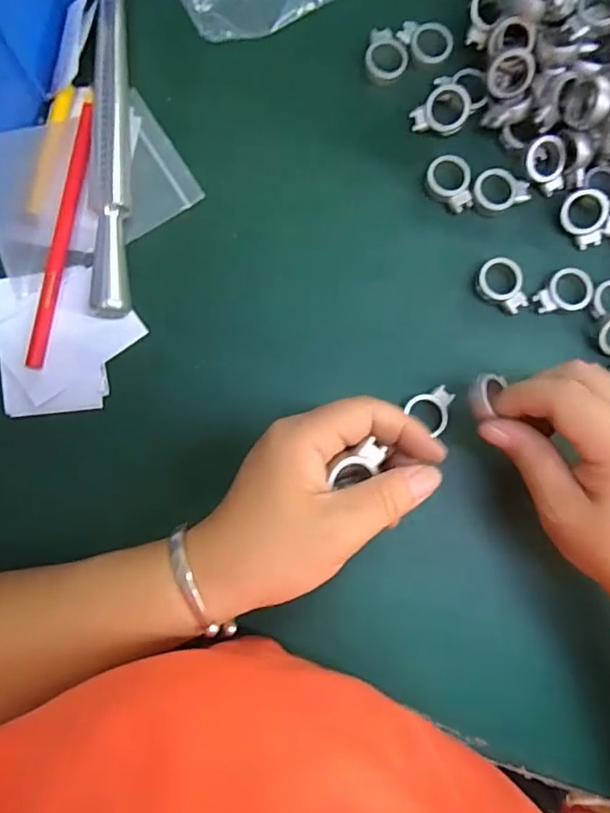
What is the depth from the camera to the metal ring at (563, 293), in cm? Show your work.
Edge pixels: (532, 296), (593, 296)
True size across the line of sight ≈ 3.6 cm
Size in pixels = 593 - 532 = 61 px
Focal length ≈ 550 px
Distance = focal length · true size / size in pixels = 550 · 3.6 / 61 = 32.5 cm
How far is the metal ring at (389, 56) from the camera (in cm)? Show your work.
Edge pixels: (386, 28), (386, 84)
True size across the line of sight ≈ 3.4 cm
Size in pixels = 84 - 28 = 56 px
Distance = focal length · true size / size in pixels = 550 · 3.4 / 56 = 33.4 cm
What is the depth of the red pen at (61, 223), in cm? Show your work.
Edge pixels: (93, 103), (32, 369)
True size across the line of sight ≈ 15.7 cm
Size in pixels = √((93 - 32)² + (369 - 103)²) = 273 px
Distance = focal length · true size / size in pixels = 550 · 15.7 / 273 = 31.6 cm
